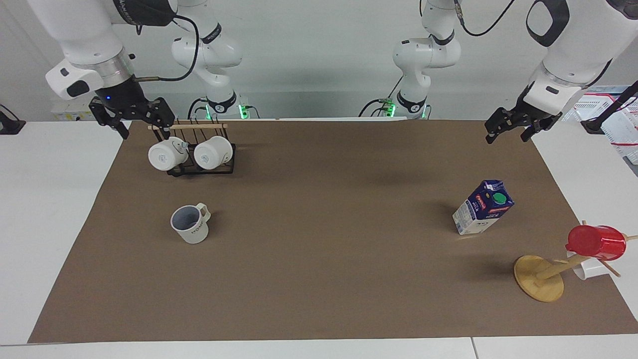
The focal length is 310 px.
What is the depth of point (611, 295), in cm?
86.5
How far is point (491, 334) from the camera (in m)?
0.795
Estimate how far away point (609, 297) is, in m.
0.862
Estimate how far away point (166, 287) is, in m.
0.848
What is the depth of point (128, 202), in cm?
100.1
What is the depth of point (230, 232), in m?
0.948
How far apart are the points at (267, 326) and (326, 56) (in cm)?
141.0
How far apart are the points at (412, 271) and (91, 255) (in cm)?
93.9
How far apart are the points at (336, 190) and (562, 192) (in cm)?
79.2
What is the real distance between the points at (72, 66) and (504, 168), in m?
1.254
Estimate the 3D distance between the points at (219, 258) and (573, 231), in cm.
89.5
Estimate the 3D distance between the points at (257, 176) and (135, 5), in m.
0.647
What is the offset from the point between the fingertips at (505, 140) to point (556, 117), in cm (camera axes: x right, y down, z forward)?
6.3, -4.0, -8.0
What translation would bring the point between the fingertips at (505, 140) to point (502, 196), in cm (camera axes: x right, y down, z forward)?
2.7, 14.1, 5.9
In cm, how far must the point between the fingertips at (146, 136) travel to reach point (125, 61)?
20.2
